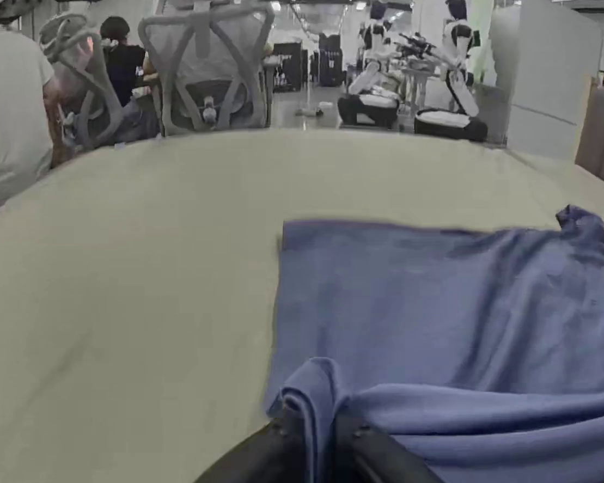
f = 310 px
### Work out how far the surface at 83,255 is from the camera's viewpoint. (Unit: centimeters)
I'd estimate 37.0 centimeters.

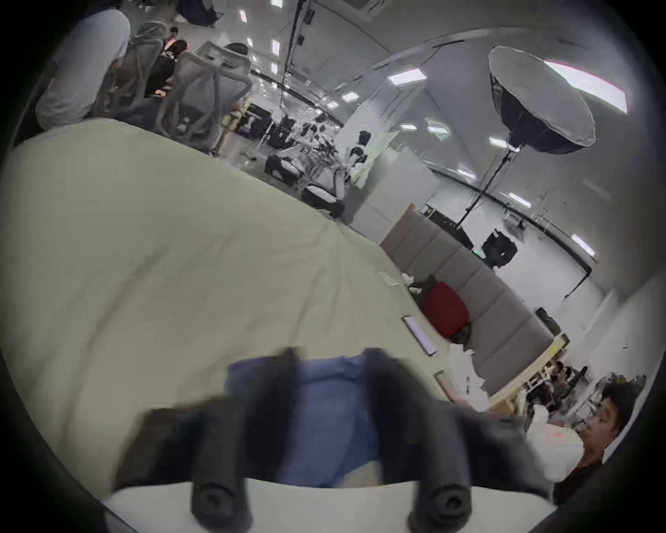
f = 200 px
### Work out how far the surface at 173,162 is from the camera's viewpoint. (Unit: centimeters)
I'd estimate 46.2 centimeters.

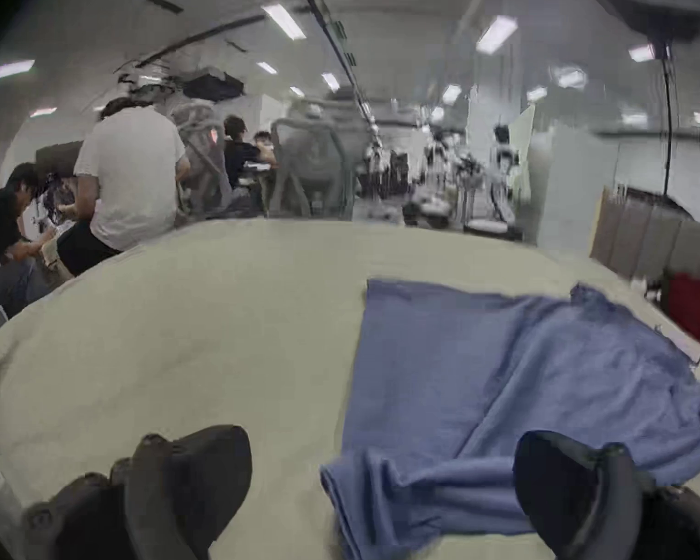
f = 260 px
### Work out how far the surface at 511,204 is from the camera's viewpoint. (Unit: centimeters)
I'd estimate 276.0 centimeters.

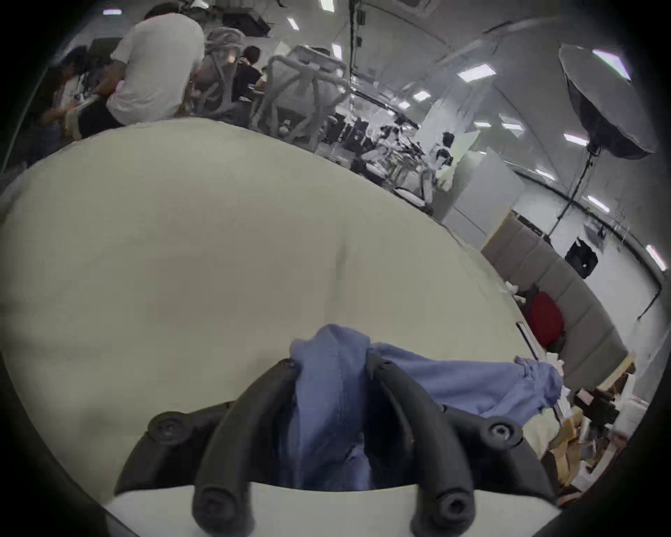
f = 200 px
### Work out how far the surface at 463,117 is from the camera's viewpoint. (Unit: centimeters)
I'd estimate 369.4 centimeters.

